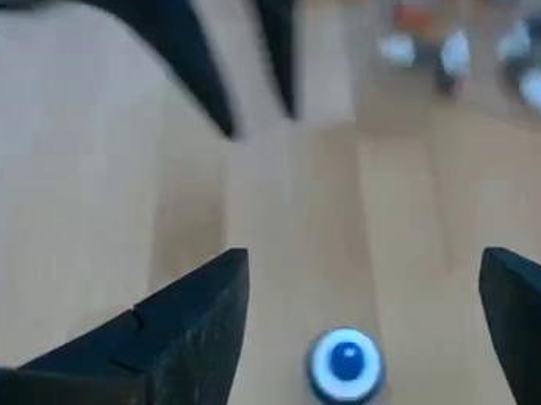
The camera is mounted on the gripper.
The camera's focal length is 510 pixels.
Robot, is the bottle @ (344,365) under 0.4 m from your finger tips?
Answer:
yes
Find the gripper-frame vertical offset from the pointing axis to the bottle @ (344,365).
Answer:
down: 0.130 m
